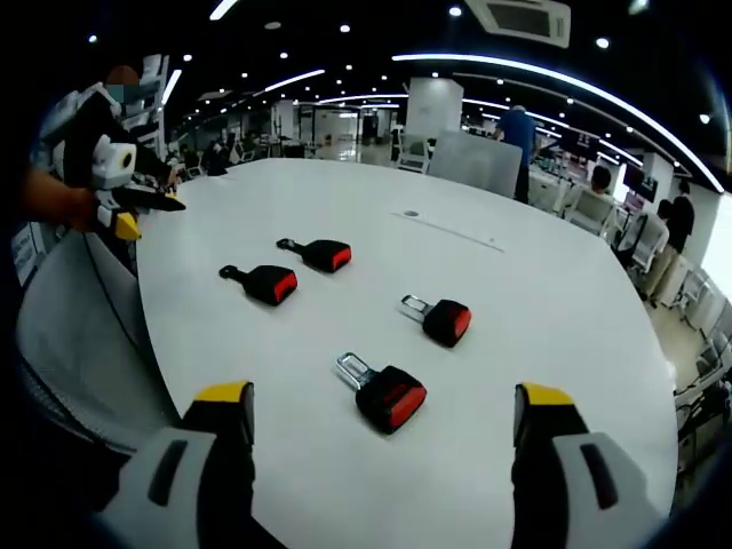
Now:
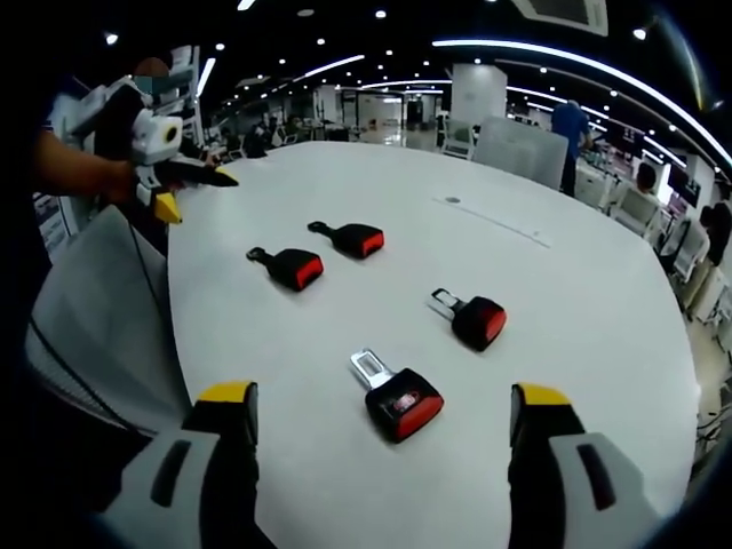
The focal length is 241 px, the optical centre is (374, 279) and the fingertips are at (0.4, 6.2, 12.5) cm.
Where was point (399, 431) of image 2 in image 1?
[391, 422]
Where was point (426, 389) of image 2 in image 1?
[410, 382]
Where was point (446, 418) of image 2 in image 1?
[429, 406]
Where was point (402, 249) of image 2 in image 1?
[368, 262]
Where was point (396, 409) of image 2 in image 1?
[386, 402]
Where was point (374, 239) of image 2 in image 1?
[343, 253]
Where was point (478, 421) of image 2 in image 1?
[459, 407]
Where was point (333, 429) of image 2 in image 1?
[327, 429]
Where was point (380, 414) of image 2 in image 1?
[371, 409]
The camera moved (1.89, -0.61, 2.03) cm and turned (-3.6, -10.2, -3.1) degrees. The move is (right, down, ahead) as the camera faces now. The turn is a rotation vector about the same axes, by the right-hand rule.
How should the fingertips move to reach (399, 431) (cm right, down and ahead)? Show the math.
Same point in image 1: (391, 422)
Lens distortion: too large to triangulate
Estimated depth ≈ 14.4 cm
Right of the camera ≈ 1.7 cm
Down from the camera ≈ 10.7 cm
Offset = (right, down, depth) - fingertips = (1.7, 10.7, 14.4) - (0.4, 6.2, 12.5) = (1.3, 4.5, 1.9) cm
Between the fingers? no
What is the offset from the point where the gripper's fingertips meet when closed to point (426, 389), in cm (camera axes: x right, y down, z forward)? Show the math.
Same point in image 1: (410, 382)
Lens distortion: too large to triangulate
Estimated depth ≈ 16.3 cm
Right of the camera ≈ 3.8 cm
Down from the camera ≈ 8.2 cm
Offset = (right, down, depth) - fingertips = (3.8, 8.2, 16.3) - (0.4, 6.2, 12.5) = (3.4, 2.0, 3.8) cm
Between the fingers? no
